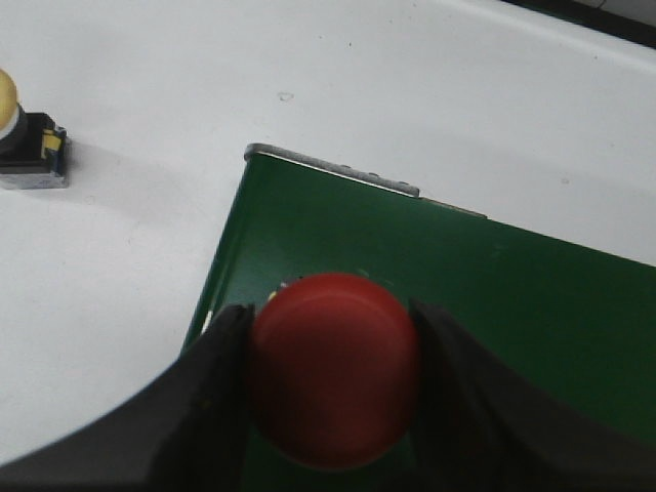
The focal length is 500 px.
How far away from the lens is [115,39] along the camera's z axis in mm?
308

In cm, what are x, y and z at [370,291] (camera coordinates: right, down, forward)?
(0.9, 1.5, 11.2)

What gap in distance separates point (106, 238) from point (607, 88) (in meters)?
0.327

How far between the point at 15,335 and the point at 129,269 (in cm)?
6.3

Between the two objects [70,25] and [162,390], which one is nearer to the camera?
[162,390]

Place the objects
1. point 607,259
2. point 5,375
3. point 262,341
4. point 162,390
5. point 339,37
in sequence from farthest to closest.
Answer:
1. point 339,37
2. point 5,375
3. point 607,259
4. point 262,341
5. point 162,390

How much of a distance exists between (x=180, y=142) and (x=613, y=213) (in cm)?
26.5

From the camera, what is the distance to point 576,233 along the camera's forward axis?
0.305 m

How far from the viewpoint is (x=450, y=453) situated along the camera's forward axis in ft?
0.302

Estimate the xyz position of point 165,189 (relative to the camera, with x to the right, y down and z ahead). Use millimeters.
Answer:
(-92, -19, 285)

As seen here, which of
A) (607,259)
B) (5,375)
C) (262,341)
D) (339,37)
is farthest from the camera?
(339,37)

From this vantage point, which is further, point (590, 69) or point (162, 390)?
point (590, 69)

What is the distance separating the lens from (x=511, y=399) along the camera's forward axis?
0.079m

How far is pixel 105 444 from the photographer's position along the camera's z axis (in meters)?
0.066

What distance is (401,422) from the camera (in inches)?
4.13

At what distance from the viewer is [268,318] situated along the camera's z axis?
10.9cm

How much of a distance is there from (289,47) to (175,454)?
291mm

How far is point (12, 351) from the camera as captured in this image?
0.256m

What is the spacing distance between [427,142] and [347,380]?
23.1cm

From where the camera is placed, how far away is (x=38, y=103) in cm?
29.1

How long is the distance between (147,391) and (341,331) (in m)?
0.041

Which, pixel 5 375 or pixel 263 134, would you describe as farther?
pixel 263 134

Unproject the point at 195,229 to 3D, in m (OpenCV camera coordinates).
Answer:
(-0.075, 0.003, 0.281)
